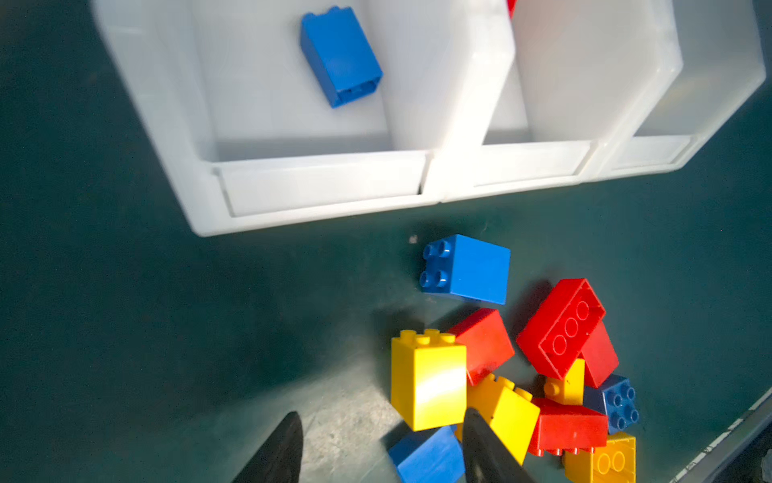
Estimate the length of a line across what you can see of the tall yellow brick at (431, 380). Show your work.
Actual size ≈ 4.1 cm
Edge pixels: (391, 380), (466, 380)
Apparent size = 466 − 391 = 75 px
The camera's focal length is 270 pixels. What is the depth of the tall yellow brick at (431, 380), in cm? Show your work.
Depth = focal length × actual size ÷ apparent size = 270 × 4.1 ÷ 75 = 14.8 cm
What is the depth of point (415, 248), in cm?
17.5
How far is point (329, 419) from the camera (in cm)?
15.1
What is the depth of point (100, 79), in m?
0.13
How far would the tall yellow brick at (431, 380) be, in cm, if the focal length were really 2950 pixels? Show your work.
Depth = focal length × actual size ÷ apparent size = 2950 × 4.1 ÷ 75 = 161.3 cm
